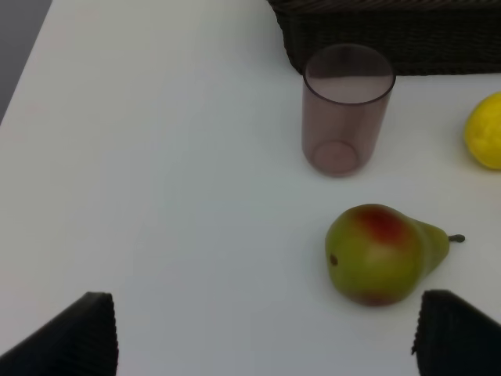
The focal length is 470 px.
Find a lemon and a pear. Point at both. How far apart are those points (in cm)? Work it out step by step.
Lemon: at (482, 131), depth: about 34.9 cm
Pear: at (381, 251), depth: about 27.6 cm
Gap in the image plane: about 12.1 cm
Depth gap = 34.9 - 27.6 = 7.3 cm
Straight-line distance = sqrt(gap in the image plane^2 + depth gap^2) = sqrt(12.1^2 + 7.3^2) = 14.1 cm
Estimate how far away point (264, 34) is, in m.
0.466
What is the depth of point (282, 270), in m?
0.330
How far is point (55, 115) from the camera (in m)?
0.415
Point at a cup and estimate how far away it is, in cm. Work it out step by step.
Position in the image: (350, 78)
Opposite edges: (319, 170), (359, 45)
Apparent size = sqrt((359 - 319)^2 + (170 - 45)^2) = 131 px
Actual size: about 9.5 cm
Depth = focal length * actual size / apparent size = 470 * 9.5 / 131 = 34.1 cm
